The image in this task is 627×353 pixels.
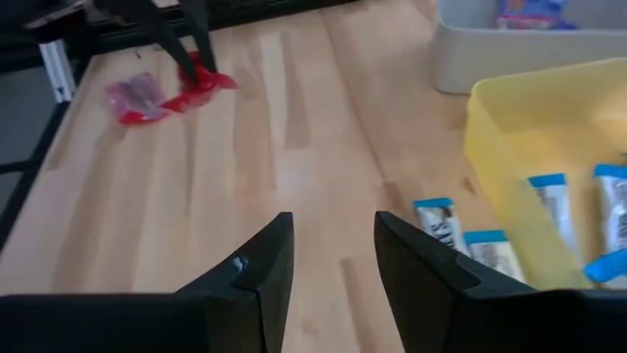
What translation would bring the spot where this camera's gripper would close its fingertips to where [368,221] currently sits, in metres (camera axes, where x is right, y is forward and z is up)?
(0.040, 0.169, -0.021)

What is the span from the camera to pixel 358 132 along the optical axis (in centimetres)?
33.9

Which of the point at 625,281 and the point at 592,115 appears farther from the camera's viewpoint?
the point at 592,115

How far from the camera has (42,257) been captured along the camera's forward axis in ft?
0.98

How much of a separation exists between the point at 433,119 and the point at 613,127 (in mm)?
163

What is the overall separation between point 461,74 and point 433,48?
0.135 feet

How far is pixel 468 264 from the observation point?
0.229 feet

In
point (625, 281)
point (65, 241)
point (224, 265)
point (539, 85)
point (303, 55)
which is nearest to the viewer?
point (224, 265)

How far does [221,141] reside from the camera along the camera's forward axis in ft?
1.17

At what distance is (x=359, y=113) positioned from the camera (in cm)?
35.7

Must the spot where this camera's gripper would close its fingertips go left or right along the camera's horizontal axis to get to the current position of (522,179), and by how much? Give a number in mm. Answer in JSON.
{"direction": "right", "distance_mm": 133}

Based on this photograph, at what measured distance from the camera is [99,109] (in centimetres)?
42.3

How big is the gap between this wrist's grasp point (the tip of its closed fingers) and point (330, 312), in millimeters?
155

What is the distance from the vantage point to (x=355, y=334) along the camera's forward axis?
22.8cm

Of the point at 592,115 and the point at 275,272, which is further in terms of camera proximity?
the point at 592,115

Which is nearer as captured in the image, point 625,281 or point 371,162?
point 625,281

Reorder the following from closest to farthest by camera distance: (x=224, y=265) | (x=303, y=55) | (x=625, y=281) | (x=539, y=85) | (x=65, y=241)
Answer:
(x=224, y=265) → (x=625, y=281) → (x=539, y=85) → (x=65, y=241) → (x=303, y=55)

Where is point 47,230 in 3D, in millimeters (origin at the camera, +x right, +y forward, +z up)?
(-262, 315, -56)

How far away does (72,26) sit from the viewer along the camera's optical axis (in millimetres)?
224

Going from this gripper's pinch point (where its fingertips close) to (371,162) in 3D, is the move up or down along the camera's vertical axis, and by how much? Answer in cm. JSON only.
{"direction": "up", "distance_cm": 3.1}

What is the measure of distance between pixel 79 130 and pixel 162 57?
159 mm

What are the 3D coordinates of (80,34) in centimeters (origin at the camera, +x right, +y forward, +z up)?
(-35.2, 48.5, 21.5)

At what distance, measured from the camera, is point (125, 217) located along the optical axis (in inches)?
12.32

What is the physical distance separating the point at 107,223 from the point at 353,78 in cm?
31.2

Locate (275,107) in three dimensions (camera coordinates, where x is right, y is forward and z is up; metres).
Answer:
(-0.041, 0.380, 0.080)

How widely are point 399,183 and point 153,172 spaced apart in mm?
256

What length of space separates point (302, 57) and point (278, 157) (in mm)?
173
